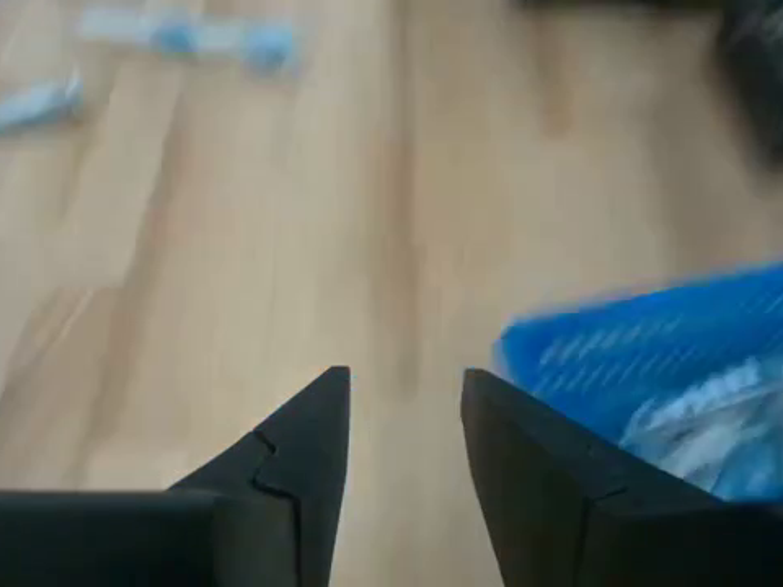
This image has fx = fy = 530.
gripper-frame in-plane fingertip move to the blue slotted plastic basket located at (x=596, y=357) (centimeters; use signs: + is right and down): [6.5, 2.4]
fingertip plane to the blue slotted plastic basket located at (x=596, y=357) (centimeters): 5.9
